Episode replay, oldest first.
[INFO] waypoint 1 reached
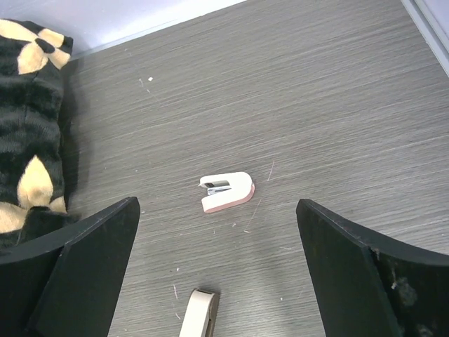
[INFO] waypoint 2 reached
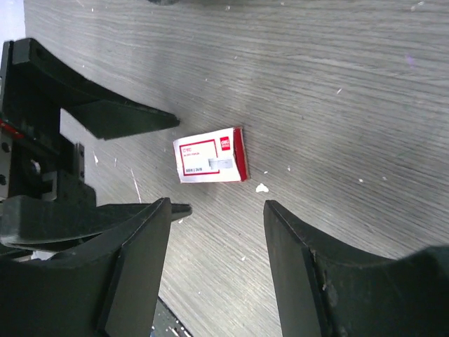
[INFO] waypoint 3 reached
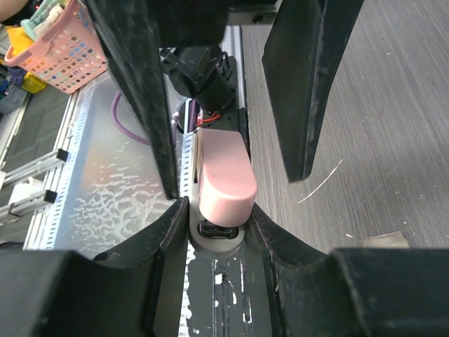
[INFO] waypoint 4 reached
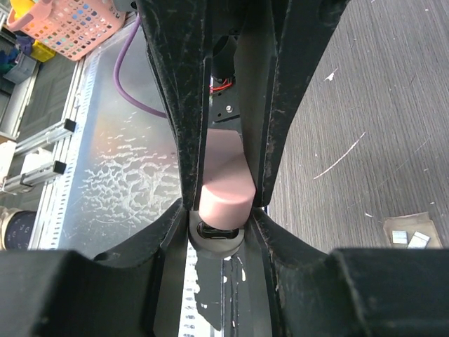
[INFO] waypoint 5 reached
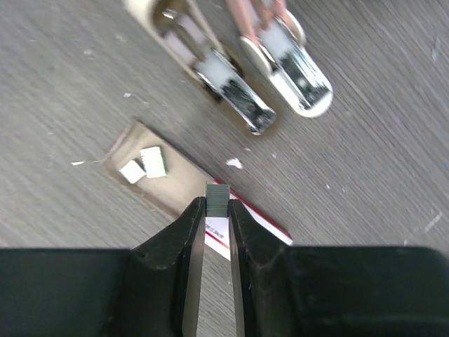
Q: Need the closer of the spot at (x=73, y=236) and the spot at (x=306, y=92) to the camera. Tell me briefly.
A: Should be the spot at (x=306, y=92).
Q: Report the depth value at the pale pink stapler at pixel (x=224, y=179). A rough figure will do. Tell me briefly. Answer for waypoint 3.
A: 11 cm from the camera.
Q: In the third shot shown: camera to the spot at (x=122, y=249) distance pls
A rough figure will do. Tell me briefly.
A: Approximately 8 cm.
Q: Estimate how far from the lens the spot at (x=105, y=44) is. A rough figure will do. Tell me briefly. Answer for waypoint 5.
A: It's about 17 cm away.
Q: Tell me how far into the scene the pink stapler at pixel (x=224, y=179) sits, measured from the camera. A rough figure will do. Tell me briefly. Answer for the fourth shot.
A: I'd estimate 11 cm.
